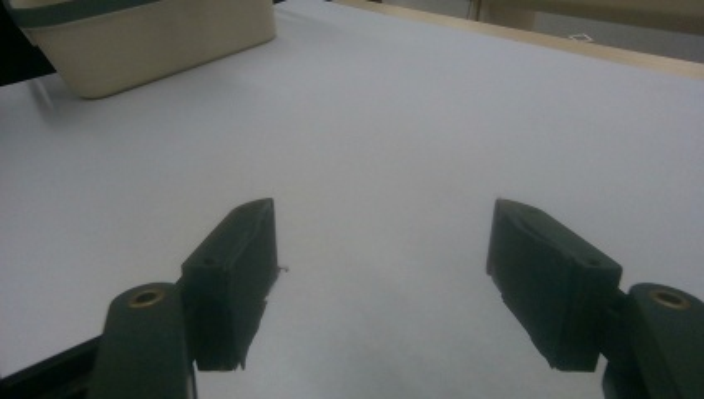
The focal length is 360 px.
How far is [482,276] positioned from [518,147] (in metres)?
0.123

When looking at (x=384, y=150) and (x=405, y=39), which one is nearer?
(x=384, y=150)

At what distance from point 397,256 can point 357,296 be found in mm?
32

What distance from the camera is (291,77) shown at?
38.2 centimetres

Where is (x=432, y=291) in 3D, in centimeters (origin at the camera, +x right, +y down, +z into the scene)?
(4.1, 4.6, 18.1)

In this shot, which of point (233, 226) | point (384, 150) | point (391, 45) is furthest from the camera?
point (391, 45)

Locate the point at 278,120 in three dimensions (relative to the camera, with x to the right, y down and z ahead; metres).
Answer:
(-0.065, -0.069, 0.318)

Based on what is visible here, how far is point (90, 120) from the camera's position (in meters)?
0.345

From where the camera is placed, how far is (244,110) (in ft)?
1.103

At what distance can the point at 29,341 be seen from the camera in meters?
0.177

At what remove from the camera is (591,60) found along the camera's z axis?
0.357 meters

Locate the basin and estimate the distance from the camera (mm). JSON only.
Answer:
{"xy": [141, 39], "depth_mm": 373}

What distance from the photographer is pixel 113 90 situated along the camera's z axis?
384 mm

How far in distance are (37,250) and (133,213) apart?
57mm

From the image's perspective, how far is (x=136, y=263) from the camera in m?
0.209

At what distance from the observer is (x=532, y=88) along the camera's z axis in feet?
1.061

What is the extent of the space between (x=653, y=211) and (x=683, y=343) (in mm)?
199

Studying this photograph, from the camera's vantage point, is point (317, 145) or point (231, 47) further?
point (231, 47)
